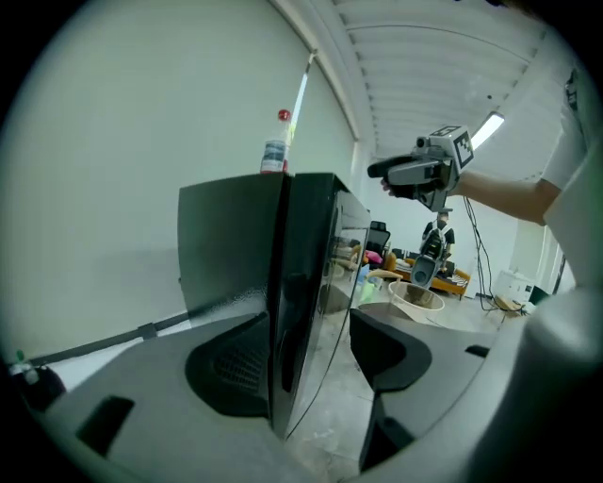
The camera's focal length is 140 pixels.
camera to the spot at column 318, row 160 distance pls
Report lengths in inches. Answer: 51.8 inches
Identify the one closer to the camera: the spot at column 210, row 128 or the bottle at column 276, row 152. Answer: the bottle at column 276, row 152
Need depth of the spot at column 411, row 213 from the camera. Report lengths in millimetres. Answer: 2660 millimetres
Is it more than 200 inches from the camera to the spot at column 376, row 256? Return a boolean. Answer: false
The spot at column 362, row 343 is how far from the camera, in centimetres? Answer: 7.2 centimetres
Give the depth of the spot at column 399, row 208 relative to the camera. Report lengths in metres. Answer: 2.774 metres
